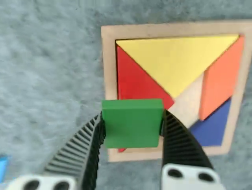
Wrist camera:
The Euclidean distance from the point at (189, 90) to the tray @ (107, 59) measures eight centimetres.
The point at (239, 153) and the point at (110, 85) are sixteen centimetres apart.
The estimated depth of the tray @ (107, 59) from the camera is fourteen centimetres.
